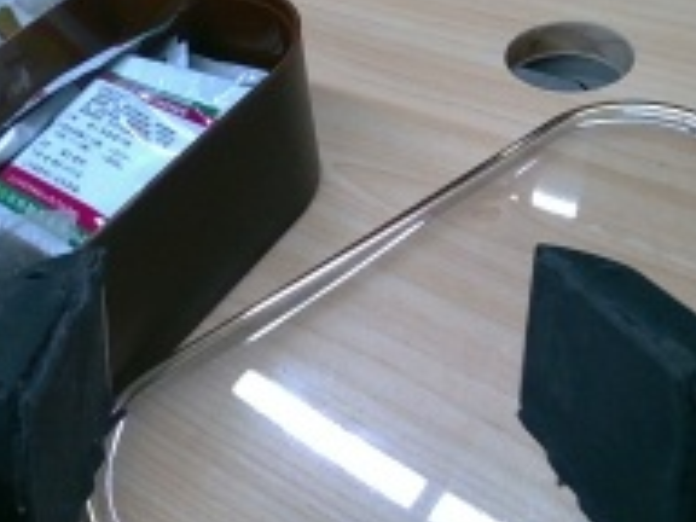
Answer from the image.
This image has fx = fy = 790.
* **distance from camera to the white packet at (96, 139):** 24.9cm
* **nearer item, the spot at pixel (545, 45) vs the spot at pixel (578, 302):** The spot at pixel (578, 302)
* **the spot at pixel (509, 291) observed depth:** 25.9cm
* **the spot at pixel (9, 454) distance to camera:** 6.5cm
